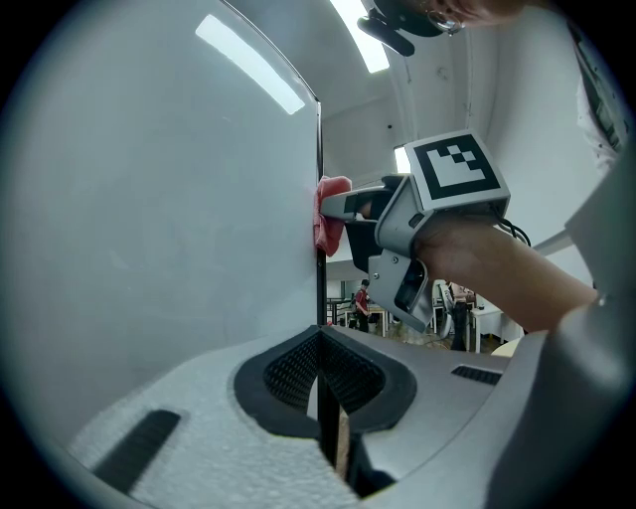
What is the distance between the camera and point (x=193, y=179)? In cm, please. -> 8.3
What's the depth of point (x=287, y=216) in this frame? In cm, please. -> 16.5
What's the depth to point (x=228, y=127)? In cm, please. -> 10.5
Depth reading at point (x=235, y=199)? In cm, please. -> 11.3
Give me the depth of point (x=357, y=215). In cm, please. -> 14.6
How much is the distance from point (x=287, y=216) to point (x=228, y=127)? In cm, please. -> 11.1
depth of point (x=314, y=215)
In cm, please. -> 20.4
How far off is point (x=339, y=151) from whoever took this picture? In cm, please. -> 217.1
